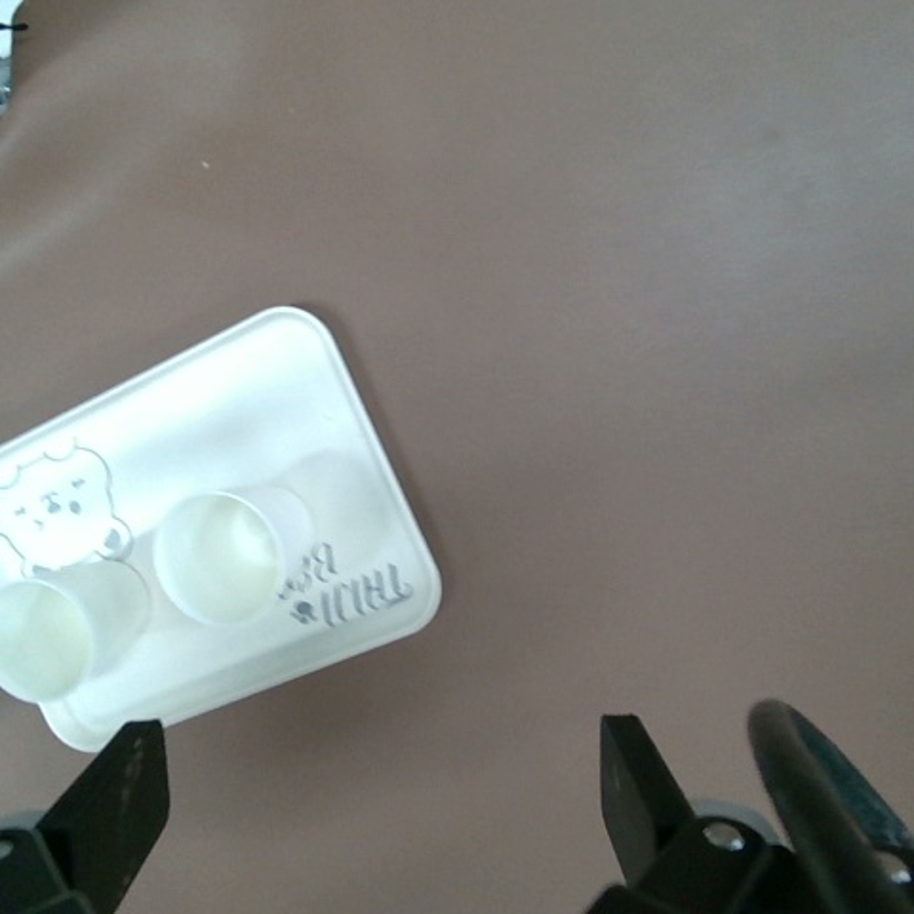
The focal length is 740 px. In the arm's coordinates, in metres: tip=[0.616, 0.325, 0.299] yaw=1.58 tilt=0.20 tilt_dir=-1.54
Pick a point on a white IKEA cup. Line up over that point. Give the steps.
White IKEA cup: pixel (52, 629)
Going straight down, the gripper lands at: (505, 500)
Error right in the image: about -0.266 m
Error up in the image: about -0.073 m
Image right, in the arm's axes = (cos(yaw), sin(yaw)) = (cos(1.58), sin(1.58)) = (-0.009, 1.000)
Image up, in the arm's axes = (-sin(yaw), cos(yaw)) = (-1.000, -0.009)
Move = error right * image right + error up * image up = -0.266 * (-0.009, 1.000) + (-0.073) * (-1.000, -0.009) = (0.075, -0.265) m
Goal = tip + move = (0.616, 0.325) + (0.075, -0.265) = (0.691, 0.060) m
Distance to move = sqrt(0.075^2 + (-0.265)^2) = 0.275 m
Already lined up (within 0.02 m)? 0.275 >= 0.02, so no
